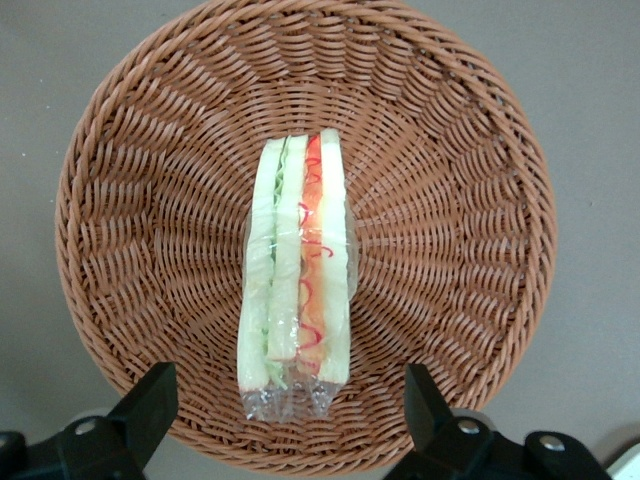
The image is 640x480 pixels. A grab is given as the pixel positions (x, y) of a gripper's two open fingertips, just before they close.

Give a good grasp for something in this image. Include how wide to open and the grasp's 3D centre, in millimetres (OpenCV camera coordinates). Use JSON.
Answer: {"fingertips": [[205, 303], [392, 305]], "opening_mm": 89, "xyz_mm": [-12, 28, 184]}

